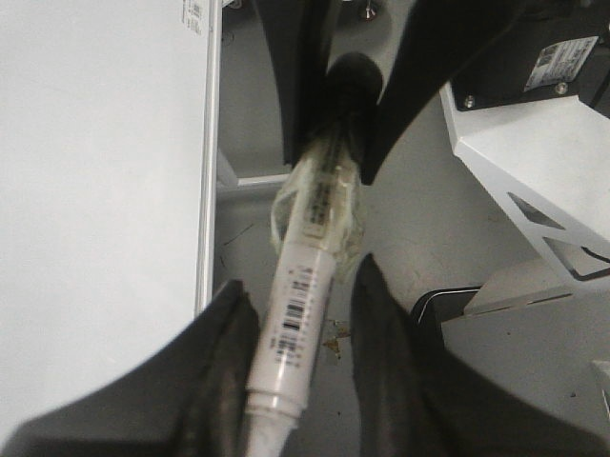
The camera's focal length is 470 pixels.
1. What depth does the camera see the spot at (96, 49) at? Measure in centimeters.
~40.2 centimeters
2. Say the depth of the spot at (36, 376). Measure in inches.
~11.6 inches
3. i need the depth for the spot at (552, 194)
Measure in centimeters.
~31.6 centimeters
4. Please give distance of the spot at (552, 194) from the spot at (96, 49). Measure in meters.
~0.374 meters
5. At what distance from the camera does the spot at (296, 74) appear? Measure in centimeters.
~12.9 centimeters
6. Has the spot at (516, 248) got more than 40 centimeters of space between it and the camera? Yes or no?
Yes
